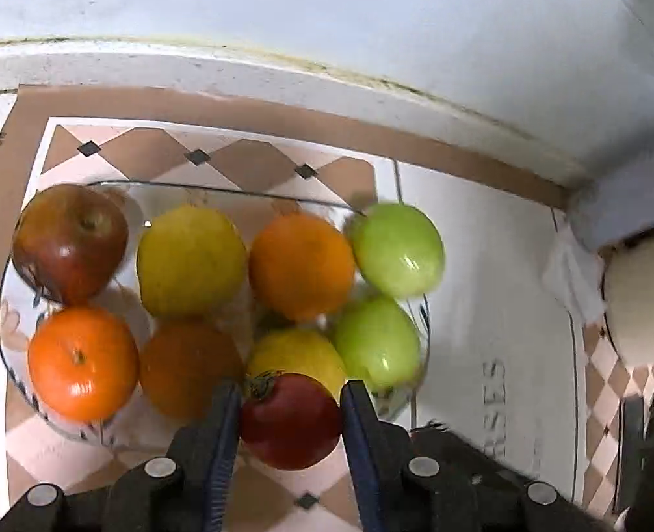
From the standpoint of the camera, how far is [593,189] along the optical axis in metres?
0.397

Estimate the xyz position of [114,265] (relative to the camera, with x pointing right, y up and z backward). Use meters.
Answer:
(-0.110, 0.001, -0.186)

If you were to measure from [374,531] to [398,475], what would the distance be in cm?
1.4

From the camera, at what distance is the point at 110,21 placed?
0.213 m

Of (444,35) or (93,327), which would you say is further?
(444,35)

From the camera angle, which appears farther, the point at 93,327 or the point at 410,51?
the point at 410,51

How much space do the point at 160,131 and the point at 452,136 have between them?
0.267m

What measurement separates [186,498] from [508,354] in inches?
12.93

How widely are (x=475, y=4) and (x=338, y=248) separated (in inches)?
7.94

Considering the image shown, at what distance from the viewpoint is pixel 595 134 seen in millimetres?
354

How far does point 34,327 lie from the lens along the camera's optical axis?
187 millimetres

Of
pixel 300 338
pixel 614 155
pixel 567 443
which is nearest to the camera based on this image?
pixel 300 338

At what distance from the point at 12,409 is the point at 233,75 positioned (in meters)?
0.284

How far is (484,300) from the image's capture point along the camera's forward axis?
13.26 inches

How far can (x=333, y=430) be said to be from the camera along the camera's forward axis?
11.5 centimetres

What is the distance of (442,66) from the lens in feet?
0.947

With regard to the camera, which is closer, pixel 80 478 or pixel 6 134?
pixel 80 478

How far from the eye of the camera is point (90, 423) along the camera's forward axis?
179 millimetres

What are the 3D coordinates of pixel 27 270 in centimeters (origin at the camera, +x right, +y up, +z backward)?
(-15.1, -0.1, -16.1)

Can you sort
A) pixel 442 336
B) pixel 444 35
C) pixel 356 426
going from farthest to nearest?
pixel 442 336
pixel 444 35
pixel 356 426

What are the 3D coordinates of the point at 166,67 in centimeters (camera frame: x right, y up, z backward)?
(-11.7, 15.2, -25.6)

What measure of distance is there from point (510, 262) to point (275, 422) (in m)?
0.326

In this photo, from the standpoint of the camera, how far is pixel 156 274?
186mm
